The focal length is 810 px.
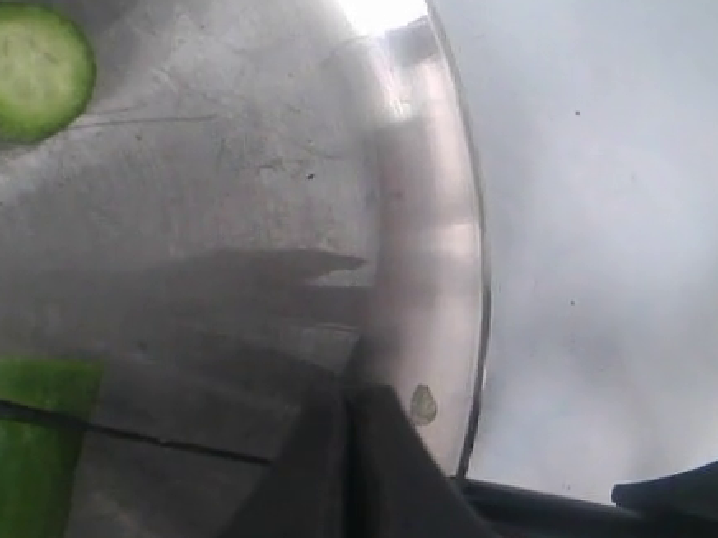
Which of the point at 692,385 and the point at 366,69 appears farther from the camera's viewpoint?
the point at 692,385

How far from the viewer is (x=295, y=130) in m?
0.188

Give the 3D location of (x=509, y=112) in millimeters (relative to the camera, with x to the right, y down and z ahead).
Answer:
(44, -46, 237)

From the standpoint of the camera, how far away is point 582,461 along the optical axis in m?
0.239

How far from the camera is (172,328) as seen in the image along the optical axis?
0.168 m

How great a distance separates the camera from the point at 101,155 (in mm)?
162

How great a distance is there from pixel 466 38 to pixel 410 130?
1.70 inches

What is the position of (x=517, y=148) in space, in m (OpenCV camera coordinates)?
(0.047, -0.035, 0.237)

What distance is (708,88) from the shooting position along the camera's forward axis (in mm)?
290

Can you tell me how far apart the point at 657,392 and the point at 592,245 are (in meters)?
0.052

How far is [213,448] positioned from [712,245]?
194mm

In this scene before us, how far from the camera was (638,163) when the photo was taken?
0.266 m

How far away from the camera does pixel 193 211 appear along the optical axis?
0.565ft

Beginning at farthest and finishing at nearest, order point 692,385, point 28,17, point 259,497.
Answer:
1. point 692,385
2. point 28,17
3. point 259,497

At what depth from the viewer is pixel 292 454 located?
0.312 ft

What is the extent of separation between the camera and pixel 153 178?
0.168m

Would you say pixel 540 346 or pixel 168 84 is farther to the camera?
pixel 540 346

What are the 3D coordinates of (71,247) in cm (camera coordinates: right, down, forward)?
(-5.6, -0.4, 15.8)

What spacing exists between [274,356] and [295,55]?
7.1 centimetres

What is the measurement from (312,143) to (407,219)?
0.104 feet

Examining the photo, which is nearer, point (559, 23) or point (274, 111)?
point (274, 111)

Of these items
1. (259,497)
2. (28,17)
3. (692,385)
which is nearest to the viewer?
(259,497)

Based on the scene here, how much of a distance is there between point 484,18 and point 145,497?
159 millimetres
